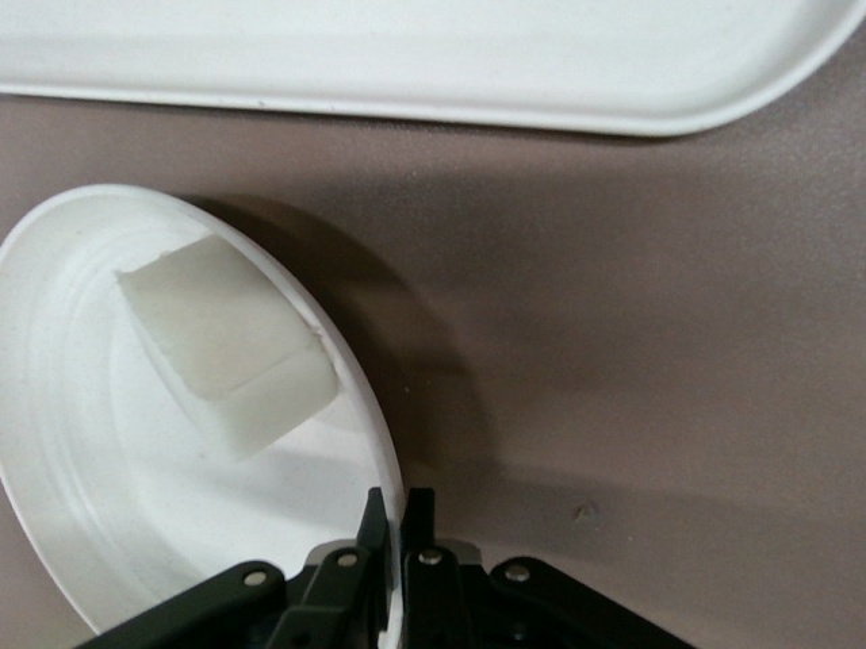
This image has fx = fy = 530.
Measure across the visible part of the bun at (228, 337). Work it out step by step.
Real size ≈ 6.3 cm
Endpoints: (173, 251), (288, 431)
Apparent size = sqrt((288 - 173)^2 + (431 - 251)^2) = 214 px
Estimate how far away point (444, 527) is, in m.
0.175
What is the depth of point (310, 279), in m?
0.170
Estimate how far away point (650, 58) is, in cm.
11.5
